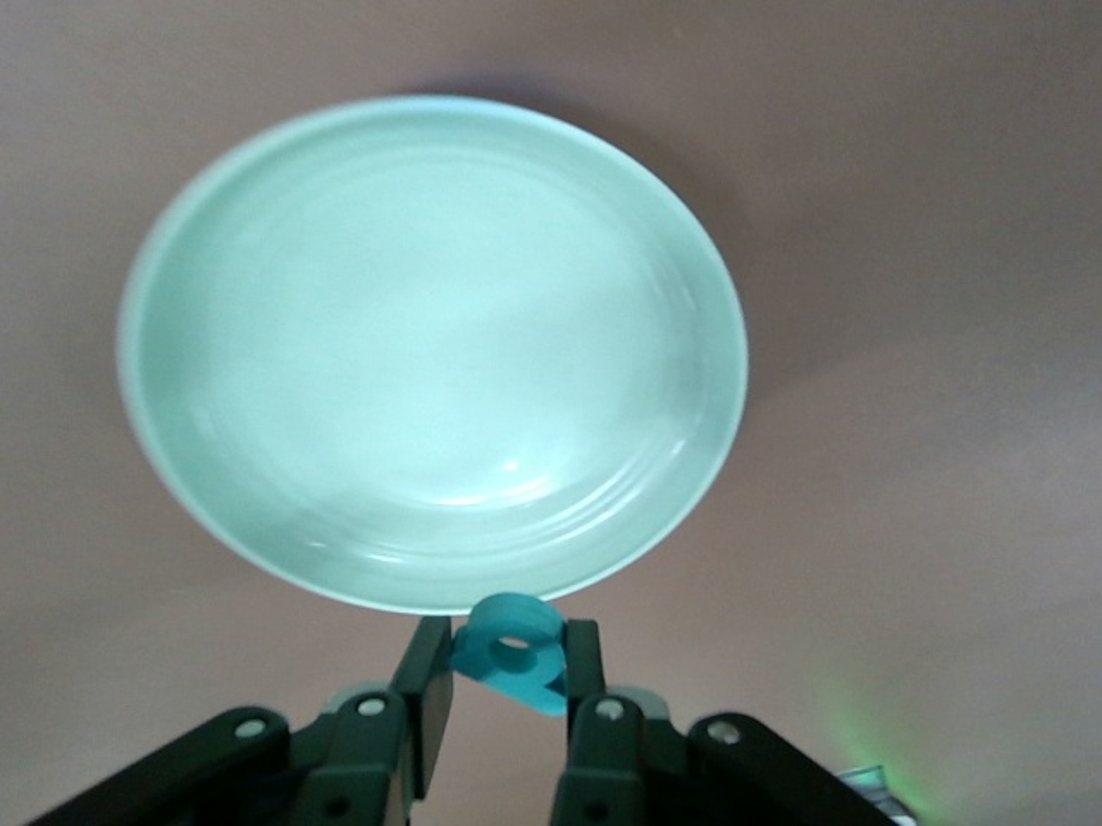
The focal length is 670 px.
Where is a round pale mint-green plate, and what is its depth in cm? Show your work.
Position in the image: (434, 339)
Endpoints: (119, 355), (746, 355)
Span in the image = 746 - 119 = 627 px
True span ≈ 19.4 cm
Distance from the camera = focal length * true span / span in the image = 670 * 19.4 / 627 = 20.7 cm
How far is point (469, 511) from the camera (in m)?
0.270
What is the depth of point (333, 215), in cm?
19.8
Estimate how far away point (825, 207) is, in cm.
21.5
